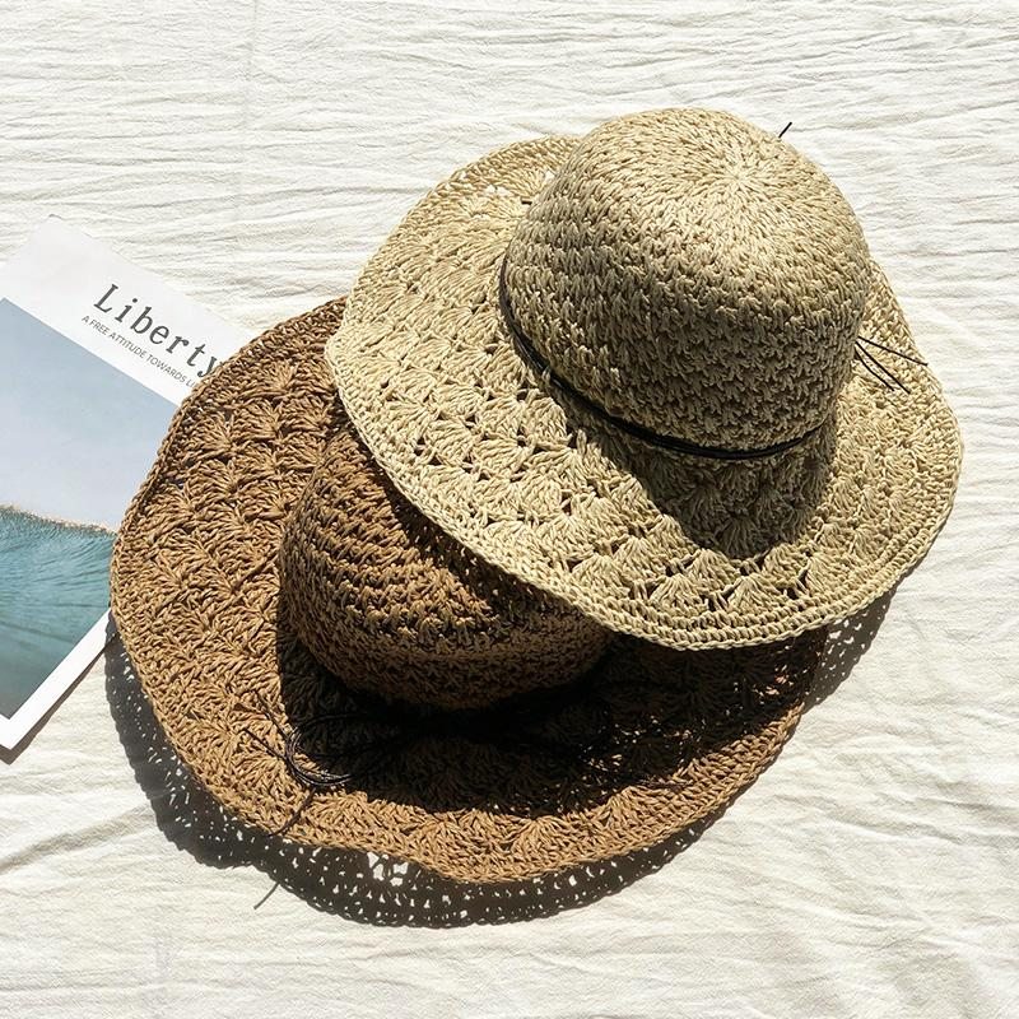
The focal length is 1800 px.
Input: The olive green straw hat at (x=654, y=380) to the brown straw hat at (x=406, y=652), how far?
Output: approximately 20.9 cm
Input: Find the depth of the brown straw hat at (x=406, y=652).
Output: approximately 97.1 cm
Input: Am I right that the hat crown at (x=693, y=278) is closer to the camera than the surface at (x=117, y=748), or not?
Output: yes
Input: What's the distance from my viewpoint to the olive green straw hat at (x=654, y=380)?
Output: approximately 88.2 cm
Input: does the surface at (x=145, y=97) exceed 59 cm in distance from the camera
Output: yes
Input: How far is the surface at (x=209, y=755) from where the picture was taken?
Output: approximately 102.6 cm
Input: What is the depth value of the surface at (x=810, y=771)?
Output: approximately 111.2 cm
